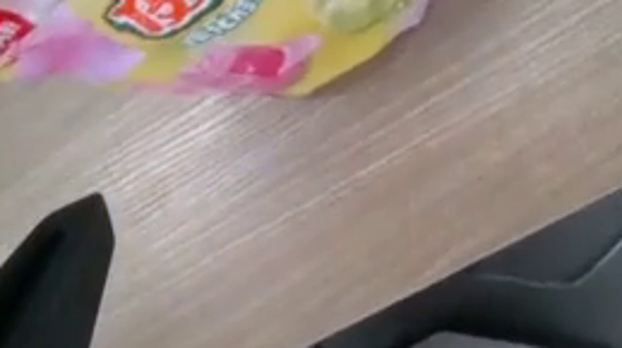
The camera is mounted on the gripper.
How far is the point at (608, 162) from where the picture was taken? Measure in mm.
359 millimetres
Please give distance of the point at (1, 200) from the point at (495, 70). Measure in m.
0.30 metres
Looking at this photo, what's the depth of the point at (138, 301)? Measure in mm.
447 millimetres
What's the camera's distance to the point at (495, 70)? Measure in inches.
15 inches
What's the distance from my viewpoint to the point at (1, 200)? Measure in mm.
476 millimetres
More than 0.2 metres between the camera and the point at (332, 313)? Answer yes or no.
yes
